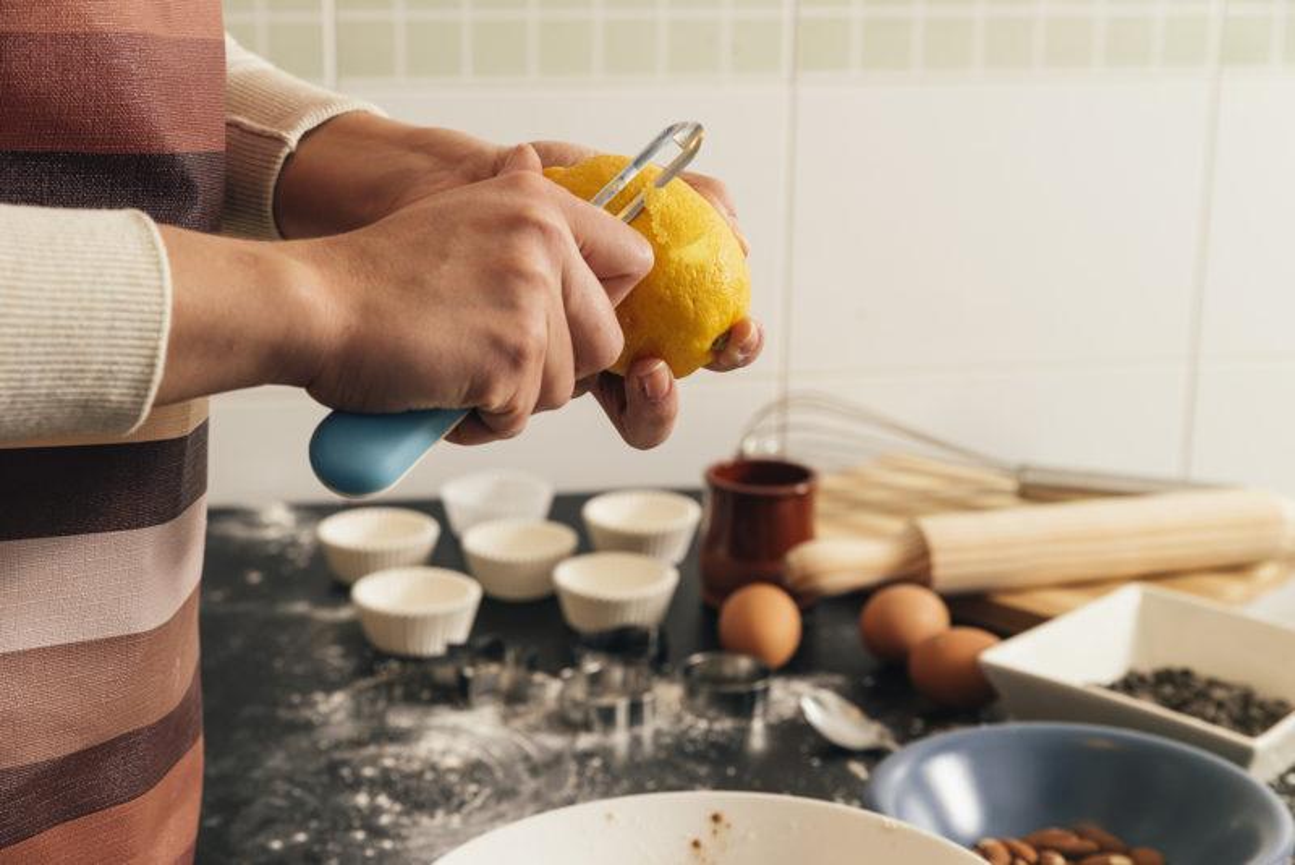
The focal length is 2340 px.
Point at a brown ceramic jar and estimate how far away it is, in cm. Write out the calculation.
Pixel: (753, 522)
Edge pixels: (708, 603), (785, 462)
Size in pixels = √((785 - 708)² + (603 - 462)²) = 161 px
True size ≈ 9.4 cm
Distance from the camera = focal length × true size / size in pixels = 2340 × 9.4 / 161 = 136.6 cm
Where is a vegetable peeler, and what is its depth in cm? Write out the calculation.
Pixel: (415, 433)
Edge pixels: (331, 488), (700, 125)
Size in pixels = √((700 - 331)² + (488 - 125)²) = 518 px
True size ≈ 18.3 cm
Distance from the camera = focal length × true size / size in pixels = 2340 × 18.3 / 518 = 82.7 cm
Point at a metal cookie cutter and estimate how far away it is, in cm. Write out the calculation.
Pixel: (484, 671)
Edge pixels: (429, 671), (534, 669)
Size in pixels = √((534 - 429)² + (671 - 669)²) = 105 px
True size ≈ 5.5 cm
Distance from the camera = focal length × true size / size in pixels = 2340 × 5.5 / 105 = 122.6 cm
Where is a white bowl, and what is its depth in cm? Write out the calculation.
Pixel: (614, 590)
Edge pixels: (557, 593), (677, 585)
Size in pixels = √((677 - 557)² + (593 - 585)²) = 120 px
True size ≈ 6.7 cm
Distance from the camera = focal length × true size / size in pixels = 2340 × 6.7 / 120 = 130.7 cm
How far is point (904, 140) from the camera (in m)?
1.635
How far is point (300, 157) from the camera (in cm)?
103.4
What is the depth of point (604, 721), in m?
1.177
